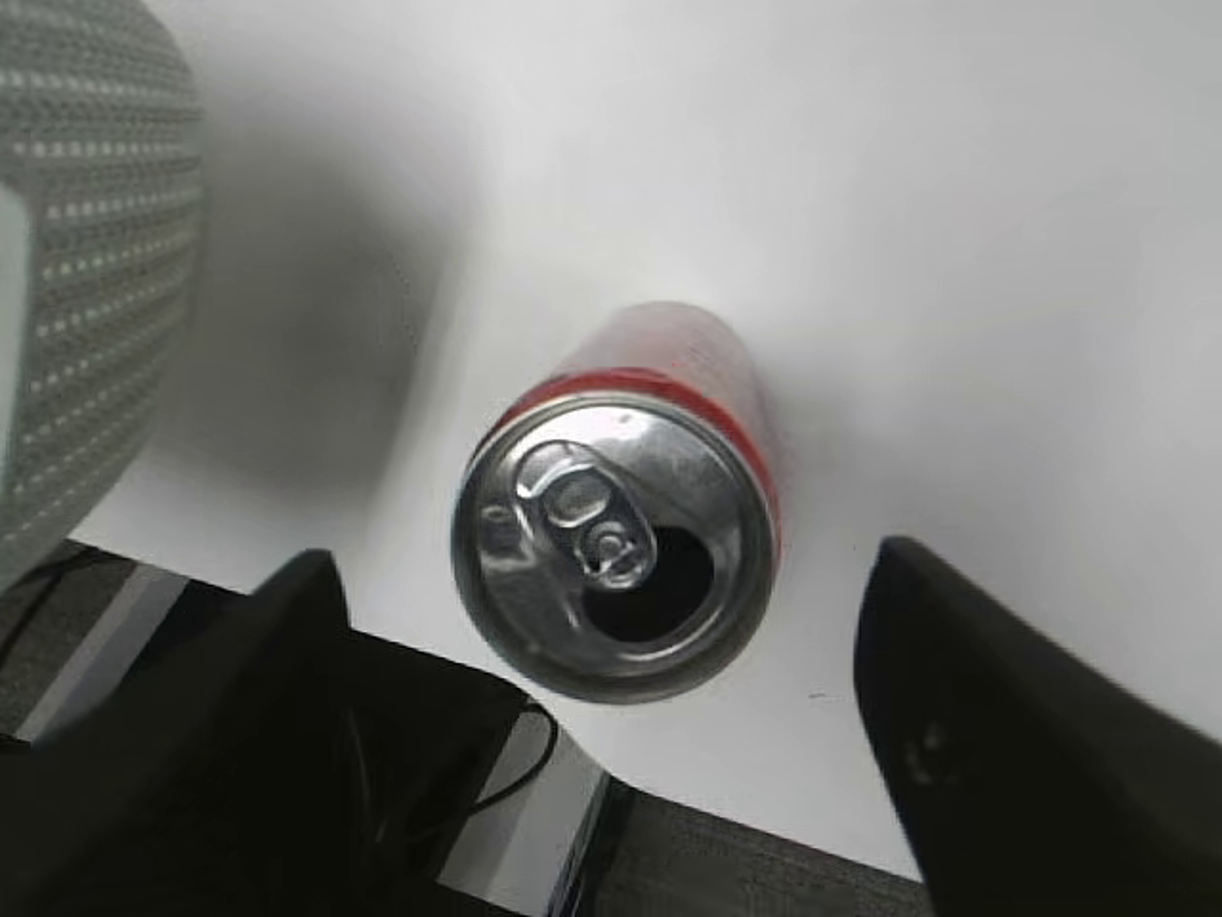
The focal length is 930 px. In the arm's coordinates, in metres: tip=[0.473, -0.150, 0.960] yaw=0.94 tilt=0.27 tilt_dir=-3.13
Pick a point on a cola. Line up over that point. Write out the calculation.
Cola: at (621, 537)
Going straight down, the gripper lands at: (633, 540)
Error right in the image ≈ -0.002 m
Error up in the image ≈ 0.001 m
Image right, in the arm's axes = (cos(yaw), sin(yaw)) = (cos(0.94), sin(0.94)) = (0.590, 0.808)
Image up, in the arm's axes = (-sin(yaw), cos(yaw)) = (-0.808, 0.590)
Move = error right × image right + error up × image up = -0.002 × (0.590, 0.808) + 0.001 × (-0.808, 0.590) = (-0.002, -0.001) m
New position = tip + move = (0.473, -0.150) + (-0.002, -0.001) = (0.471, -0.151) m
Length of the move = √((-0.002)² + (-0.001)²) = 0.002 m
Lined up to begin with (within 0.02 m)? 0.002 < 0.02, so yes
